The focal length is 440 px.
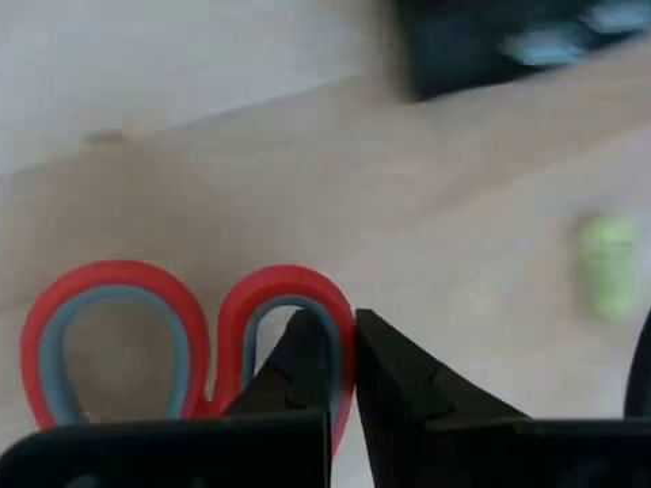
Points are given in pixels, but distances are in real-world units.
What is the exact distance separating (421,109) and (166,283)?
0.092 metres

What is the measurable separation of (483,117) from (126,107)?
0.366 ft

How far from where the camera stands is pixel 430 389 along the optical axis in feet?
0.219

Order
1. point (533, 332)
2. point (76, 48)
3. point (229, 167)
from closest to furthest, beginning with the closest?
point (76, 48) < point (229, 167) < point (533, 332)

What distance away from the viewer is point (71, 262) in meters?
0.099

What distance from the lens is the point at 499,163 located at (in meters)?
0.157

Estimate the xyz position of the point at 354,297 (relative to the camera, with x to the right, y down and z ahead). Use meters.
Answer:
(0.009, 0.017, 0.138)

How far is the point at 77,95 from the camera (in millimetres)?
95

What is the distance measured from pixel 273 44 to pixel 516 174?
0.099m

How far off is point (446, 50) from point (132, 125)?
91 millimetres

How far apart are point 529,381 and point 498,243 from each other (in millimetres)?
65

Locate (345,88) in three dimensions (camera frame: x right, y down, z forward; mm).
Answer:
(5, -44, 125)

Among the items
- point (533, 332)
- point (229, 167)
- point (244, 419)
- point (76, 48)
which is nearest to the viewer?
point (244, 419)

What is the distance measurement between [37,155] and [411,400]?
92mm

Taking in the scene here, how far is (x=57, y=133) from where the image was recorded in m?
0.094

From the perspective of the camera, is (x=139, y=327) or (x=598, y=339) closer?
(x=139, y=327)

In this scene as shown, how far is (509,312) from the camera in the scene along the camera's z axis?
0.172m

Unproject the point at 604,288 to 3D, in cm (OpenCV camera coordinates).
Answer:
(11.9, 1.9, 19.3)

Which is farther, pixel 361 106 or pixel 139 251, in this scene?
pixel 361 106

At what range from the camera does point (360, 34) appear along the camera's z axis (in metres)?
0.124

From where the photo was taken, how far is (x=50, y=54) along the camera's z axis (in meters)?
0.091

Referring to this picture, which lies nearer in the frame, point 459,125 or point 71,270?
point 71,270

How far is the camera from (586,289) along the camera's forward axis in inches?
7.52
